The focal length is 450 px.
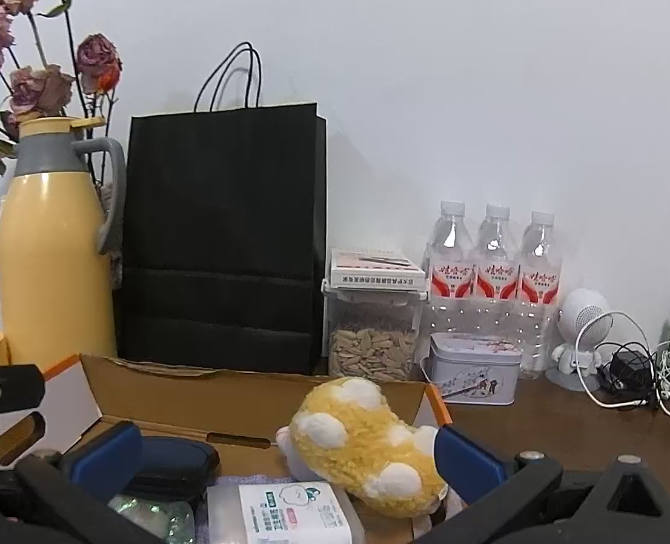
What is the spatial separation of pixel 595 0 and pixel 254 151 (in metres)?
0.58

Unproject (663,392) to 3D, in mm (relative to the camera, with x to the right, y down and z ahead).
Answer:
(464, 150, 488)

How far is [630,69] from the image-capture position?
1.748 feet

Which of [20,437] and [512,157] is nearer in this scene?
[20,437]

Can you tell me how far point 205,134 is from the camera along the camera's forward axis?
1.688 ft

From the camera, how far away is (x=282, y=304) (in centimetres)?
51.9

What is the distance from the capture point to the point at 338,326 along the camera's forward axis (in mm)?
507

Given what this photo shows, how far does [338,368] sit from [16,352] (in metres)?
0.37

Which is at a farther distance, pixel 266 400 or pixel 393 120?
pixel 393 120

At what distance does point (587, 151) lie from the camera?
1.846 feet

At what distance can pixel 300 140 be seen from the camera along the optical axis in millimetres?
488

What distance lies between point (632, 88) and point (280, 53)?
53.3 centimetres

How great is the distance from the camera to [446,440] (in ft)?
0.40

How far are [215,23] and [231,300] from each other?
0.42 m

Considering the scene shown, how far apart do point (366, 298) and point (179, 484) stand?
307 millimetres

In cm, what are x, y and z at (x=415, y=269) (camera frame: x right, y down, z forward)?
(8.5, -0.4, 47.0)

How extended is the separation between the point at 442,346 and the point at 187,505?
1.167ft

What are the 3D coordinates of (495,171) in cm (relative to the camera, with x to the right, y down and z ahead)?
(22.1, -14.1, 58.3)

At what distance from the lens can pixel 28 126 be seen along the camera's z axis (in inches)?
15.45

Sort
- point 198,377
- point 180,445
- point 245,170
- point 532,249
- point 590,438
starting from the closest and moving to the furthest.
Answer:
point 180,445 → point 198,377 → point 590,438 → point 245,170 → point 532,249

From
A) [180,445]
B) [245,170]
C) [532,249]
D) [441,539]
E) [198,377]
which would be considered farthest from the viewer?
[532,249]

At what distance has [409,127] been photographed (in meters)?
0.59

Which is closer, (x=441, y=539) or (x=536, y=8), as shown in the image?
(x=441, y=539)
